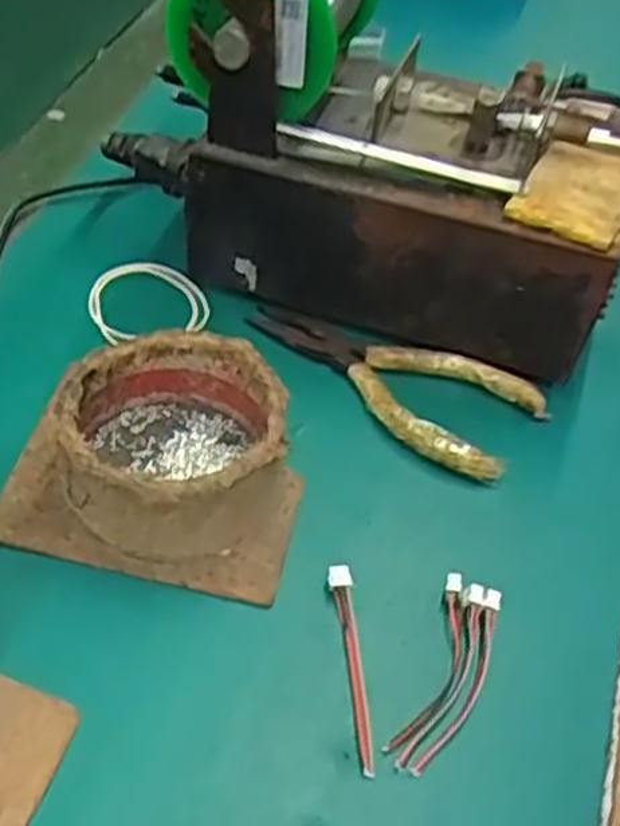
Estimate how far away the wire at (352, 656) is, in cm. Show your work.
Edges: (336, 564), (372, 778)
Real size parallel to the image plane ≈ 7.3 cm
Size in the image = sqrt((372 - 336)^2 + (778 - 564)^2) = 217 px
Focal length ≈ 930 px
Distance = focal length * real size / size in the image = 930 * 7.3 / 217 = 31.3 cm
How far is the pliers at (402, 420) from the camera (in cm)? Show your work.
Edges: (250, 319), (547, 418)
Real size parallel to the image plane ≈ 13.4 cm
Size in the image = sqrt((547 - 250)^2 + (418 - 319)^2) = 313 px
Distance = focal length * real size / size in the image = 930 * 13.4 / 313 = 39.8 cm
